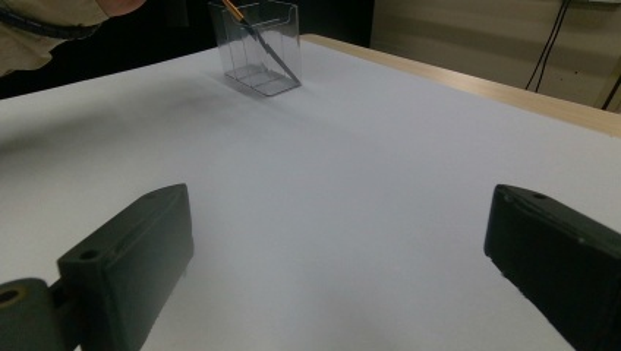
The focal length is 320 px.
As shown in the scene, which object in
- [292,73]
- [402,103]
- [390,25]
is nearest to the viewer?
[402,103]

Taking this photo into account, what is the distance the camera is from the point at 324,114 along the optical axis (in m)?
0.368

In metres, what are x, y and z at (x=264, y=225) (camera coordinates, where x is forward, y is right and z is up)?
(0.237, -0.034, -0.038)

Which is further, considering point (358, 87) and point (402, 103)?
point (358, 87)

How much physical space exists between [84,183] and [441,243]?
0.310 metres

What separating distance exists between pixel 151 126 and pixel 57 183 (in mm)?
111

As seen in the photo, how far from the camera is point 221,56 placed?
0.461 meters

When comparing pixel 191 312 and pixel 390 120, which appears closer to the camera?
pixel 191 312

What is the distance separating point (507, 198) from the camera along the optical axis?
82 mm

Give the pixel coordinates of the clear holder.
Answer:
(259, 51)

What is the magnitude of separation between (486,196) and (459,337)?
0.396 ft

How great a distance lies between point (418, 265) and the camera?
201mm

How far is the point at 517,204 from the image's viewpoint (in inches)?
3.13

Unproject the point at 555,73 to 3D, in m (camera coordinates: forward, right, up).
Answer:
(1.192, 0.928, 0.383)

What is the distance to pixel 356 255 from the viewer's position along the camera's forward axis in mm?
210

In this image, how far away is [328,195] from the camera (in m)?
0.258

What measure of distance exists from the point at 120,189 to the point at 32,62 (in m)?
0.183

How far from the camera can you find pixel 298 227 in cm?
23.4
